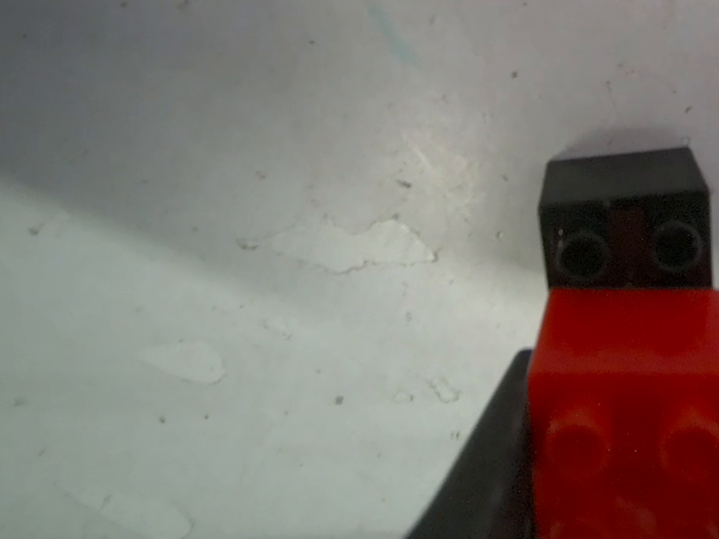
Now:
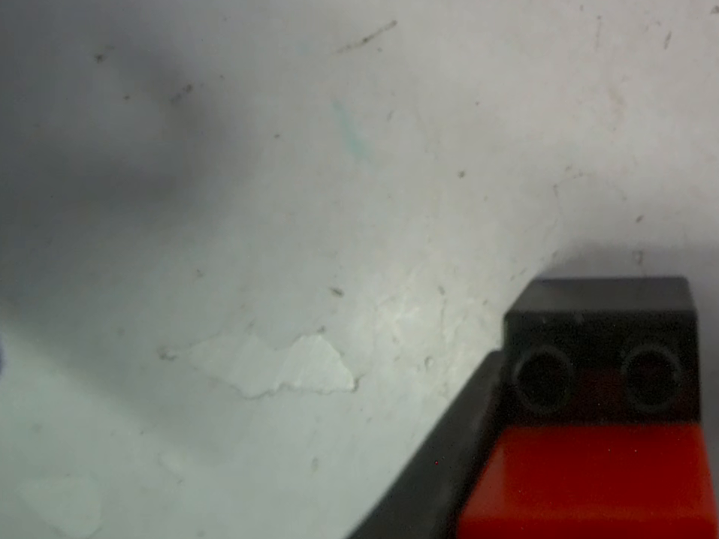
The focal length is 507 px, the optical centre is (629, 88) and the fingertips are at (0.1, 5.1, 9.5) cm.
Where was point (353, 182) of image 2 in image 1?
[404, 85]
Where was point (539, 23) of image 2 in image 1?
out of view
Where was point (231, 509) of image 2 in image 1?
[342, 353]
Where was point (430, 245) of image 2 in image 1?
[490, 140]
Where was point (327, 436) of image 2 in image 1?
[416, 296]
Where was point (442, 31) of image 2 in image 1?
out of view
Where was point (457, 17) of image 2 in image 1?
out of view
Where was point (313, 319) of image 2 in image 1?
[385, 208]
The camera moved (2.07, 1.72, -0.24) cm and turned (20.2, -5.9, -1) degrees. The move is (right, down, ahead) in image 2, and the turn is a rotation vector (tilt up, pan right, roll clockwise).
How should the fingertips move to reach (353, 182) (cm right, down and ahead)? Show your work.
In image 1: (404, 85)
Lens distortion: small
Without the rotation = (404, 85) rotated by (-20.2, 5.9, 1) degrees = (452, 264)
Parallax in x = 452 − 353 = 99 px
Pixels from centre = 452 − 629 = -177 px
Depth = (focal length × move right − pixels from centre × move ahead) / parallax = (507 × 2.07 − (-177) × (-0.24)) / 99 = (1049.49 − 42.48) / 99 = 1007.01 / 99 = 10.2 cm
Right of the camera = (x − centre x) × depth / focal length = (353 − 629) × 10.2 / 507 = -5.6 cm
Down from the camera = (y − centre y) × depth / focal length = (182 − 88) × 10.2 / 507 = 1.9 cm
Offset = (right, down, depth) − fingertips = (-5.6, 1.9, 10.2) − (0.1, 5.1, 9.5) = (-5.7, -3.2, 0.7) cm
Would closing now pinch that exact spot? no
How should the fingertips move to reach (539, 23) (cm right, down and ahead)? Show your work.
In image 1: out of view, so can't triangulate
Depth ≈ 10.4 cm
Right of the camera = (x − centre x) × depth / focal length = (539 − 629) × 10.4 / 507 = -1.8 cm
Down from the camera = (y − centre y) × depth / focal length = (23 − 88) × 10.4 / 507 = -1.3 cm
Offset = (right, down, depth) − fingertips = (-1.8, -1.3, 10.4) − (0.1, 5.1, 9.5) = (-1.9, -6.4, 0.9) cm
Would closing now pinch that exact spot? no
